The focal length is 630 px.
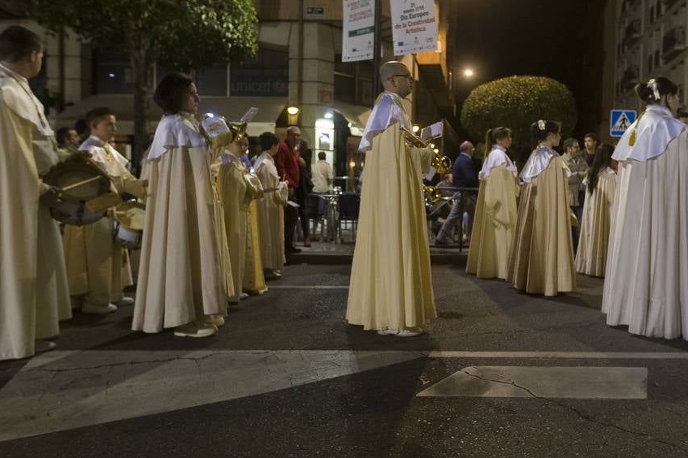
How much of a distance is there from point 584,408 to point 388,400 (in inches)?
44.7

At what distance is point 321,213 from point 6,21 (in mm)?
16103

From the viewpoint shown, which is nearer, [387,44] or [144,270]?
[144,270]

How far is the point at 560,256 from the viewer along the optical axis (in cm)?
737

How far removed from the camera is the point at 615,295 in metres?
5.47

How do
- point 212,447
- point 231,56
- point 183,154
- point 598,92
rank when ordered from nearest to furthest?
point 212,447 < point 183,154 < point 231,56 < point 598,92

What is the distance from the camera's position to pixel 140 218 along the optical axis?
6.02 m

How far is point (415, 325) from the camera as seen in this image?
204 inches

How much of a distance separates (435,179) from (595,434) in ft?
42.5

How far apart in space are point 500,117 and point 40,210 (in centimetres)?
3544

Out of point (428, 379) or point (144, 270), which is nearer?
point (428, 379)

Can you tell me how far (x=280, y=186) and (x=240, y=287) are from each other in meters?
2.27

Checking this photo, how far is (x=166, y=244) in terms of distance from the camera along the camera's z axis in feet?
17.3

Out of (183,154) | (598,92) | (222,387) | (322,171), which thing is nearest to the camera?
(222,387)

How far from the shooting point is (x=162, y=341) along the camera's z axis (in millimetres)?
5395

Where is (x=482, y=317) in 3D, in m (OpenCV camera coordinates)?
(1.39, 0.89, 6.19)

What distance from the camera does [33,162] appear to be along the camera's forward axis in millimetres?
4646

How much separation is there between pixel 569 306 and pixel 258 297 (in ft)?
11.8

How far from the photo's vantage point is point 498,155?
9.02m

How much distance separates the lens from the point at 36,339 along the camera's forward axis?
4.94 m

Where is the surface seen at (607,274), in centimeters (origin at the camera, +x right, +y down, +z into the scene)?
(246, 42, 566)

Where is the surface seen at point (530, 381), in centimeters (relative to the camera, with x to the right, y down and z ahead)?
(123, 100, 405)

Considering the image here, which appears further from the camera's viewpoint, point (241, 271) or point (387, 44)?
point (387, 44)
